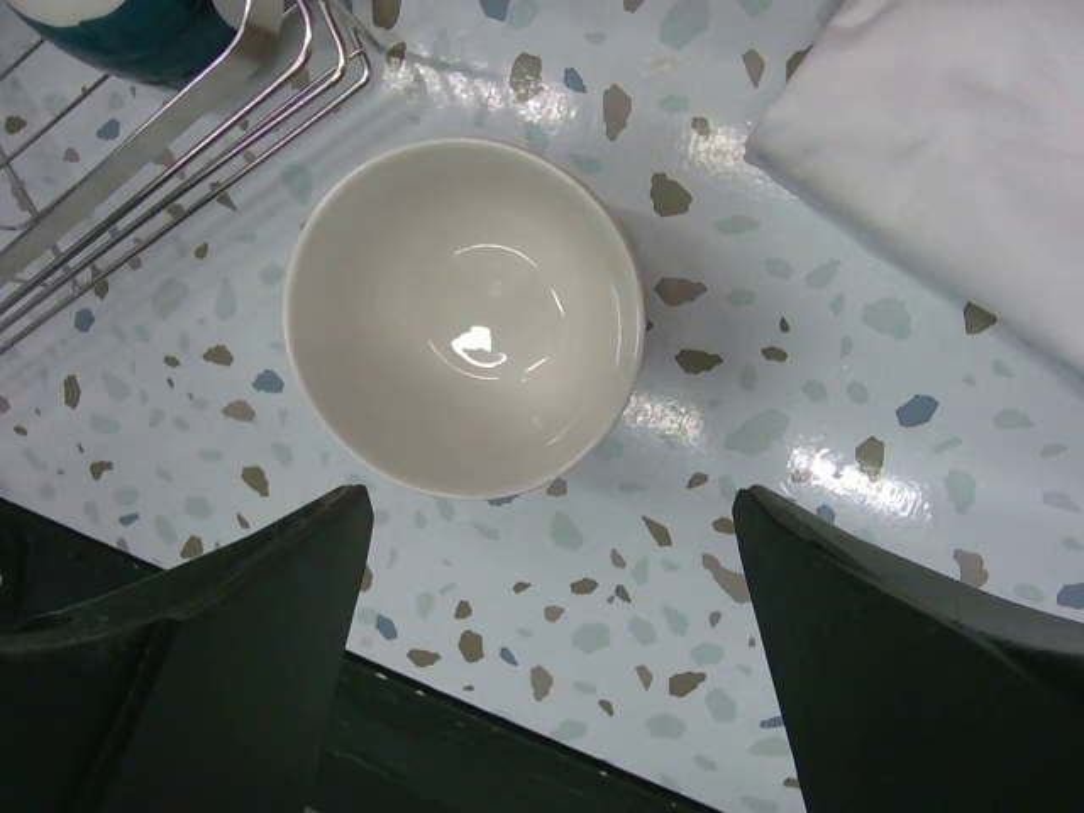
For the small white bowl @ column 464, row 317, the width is 4.6 inches.
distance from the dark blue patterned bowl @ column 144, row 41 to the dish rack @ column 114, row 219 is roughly 4.4 inches
